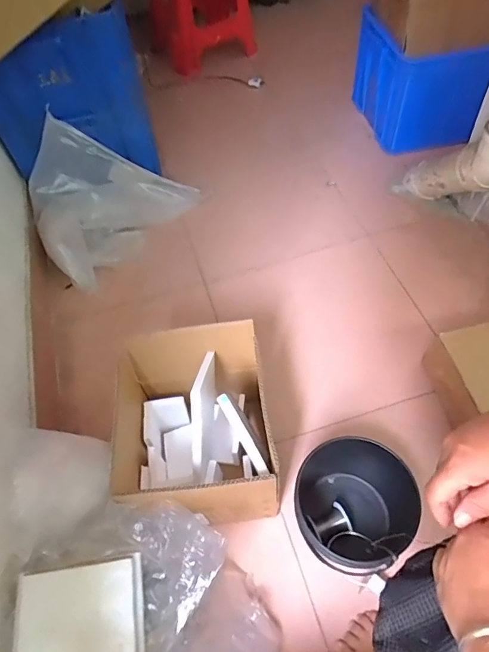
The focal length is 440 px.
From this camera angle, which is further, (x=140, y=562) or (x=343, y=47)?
(x=343, y=47)

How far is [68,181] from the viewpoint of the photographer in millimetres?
1239

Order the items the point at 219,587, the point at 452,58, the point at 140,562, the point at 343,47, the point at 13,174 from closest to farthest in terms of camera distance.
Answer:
the point at 140,562, the point at 219,587, the point at 452,58, the point at 13,174, the point at 343,47

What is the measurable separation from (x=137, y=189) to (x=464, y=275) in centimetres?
92.5

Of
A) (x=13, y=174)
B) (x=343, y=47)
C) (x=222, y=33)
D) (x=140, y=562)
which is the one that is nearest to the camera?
(x=140, y=562)

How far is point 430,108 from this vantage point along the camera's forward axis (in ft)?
3.896

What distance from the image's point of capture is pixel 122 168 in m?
1.231

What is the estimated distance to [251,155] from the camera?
4.685 feet

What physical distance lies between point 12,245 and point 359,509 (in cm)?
96.0

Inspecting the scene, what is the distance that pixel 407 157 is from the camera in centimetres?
132.9

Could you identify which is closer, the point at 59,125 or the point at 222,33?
the point at 59,125

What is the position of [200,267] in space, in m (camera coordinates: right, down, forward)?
(-0.126, -0.169, 1.268)

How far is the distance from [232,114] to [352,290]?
80.3 centimetres

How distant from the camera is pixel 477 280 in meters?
1.123

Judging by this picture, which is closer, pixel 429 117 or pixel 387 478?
pixel 387 478

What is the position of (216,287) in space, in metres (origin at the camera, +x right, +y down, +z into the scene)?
(-0.079, -0.109, 1.254)

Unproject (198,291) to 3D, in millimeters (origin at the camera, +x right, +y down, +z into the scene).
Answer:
(-127, -97, 1230)

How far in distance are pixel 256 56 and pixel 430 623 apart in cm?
174.1

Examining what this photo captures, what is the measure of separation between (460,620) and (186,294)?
3.290 ft

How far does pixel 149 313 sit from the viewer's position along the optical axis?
3.616 ft

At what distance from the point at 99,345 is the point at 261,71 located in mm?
1197

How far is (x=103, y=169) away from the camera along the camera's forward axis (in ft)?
4.012

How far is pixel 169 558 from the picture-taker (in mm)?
669
